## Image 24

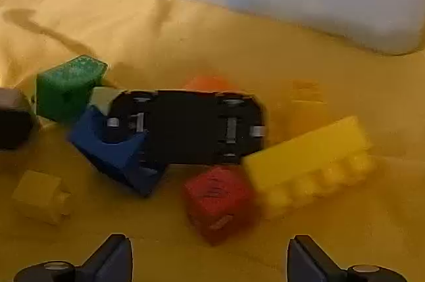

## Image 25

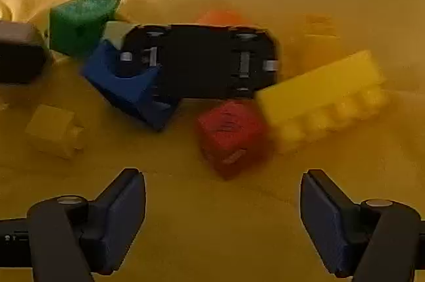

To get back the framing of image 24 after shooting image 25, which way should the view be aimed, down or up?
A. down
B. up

B. up

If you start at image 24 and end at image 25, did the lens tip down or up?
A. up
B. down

B. down

